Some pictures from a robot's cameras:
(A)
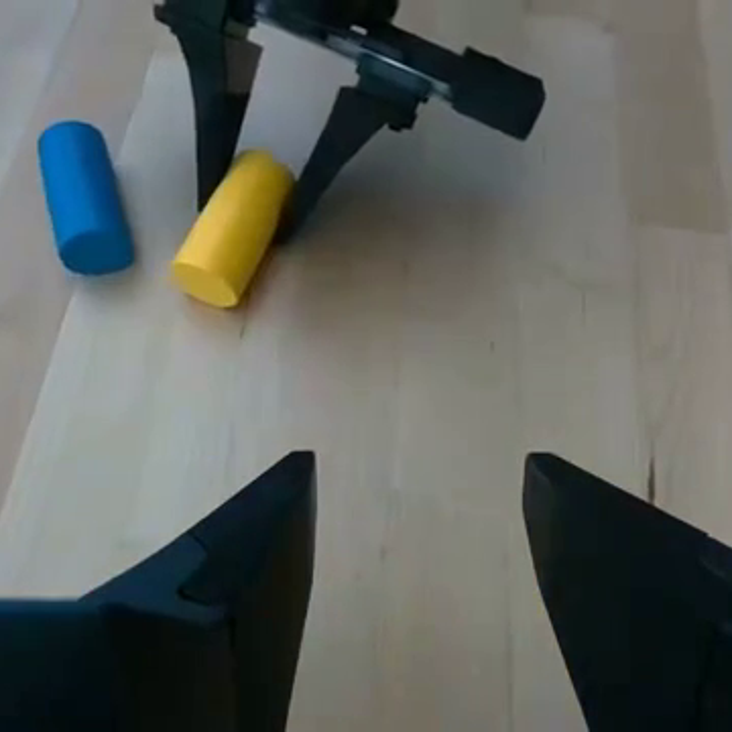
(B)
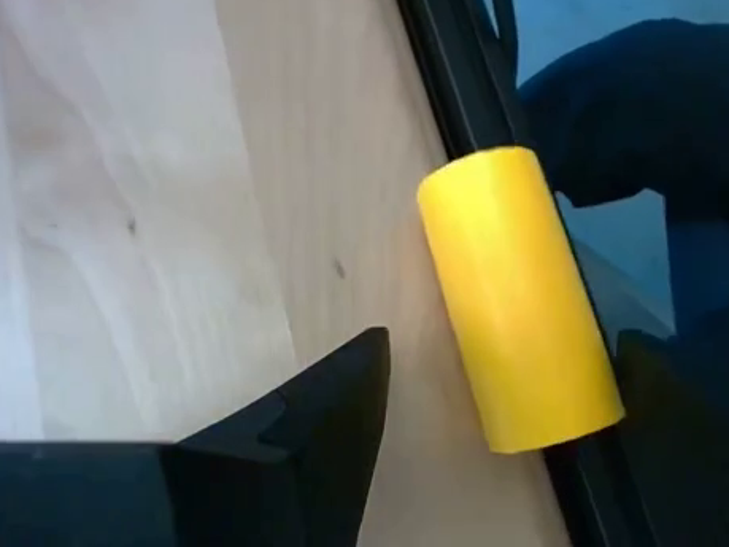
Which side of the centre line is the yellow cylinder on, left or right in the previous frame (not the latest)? left
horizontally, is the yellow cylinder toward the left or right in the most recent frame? right
